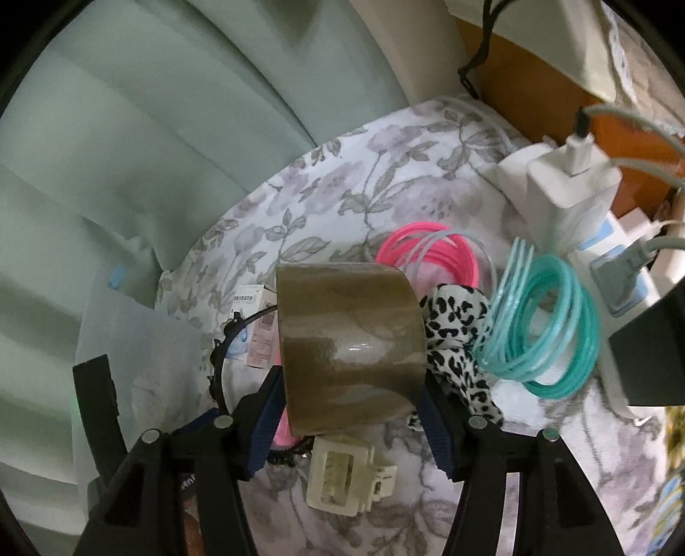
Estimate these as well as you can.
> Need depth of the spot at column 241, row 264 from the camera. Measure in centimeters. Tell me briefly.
Around 30.2 cm.
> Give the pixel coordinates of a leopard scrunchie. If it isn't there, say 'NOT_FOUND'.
column 454, row 325
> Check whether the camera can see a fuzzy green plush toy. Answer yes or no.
No
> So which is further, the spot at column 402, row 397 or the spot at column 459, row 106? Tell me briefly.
The spot at column 459, row 106, it's more distant.
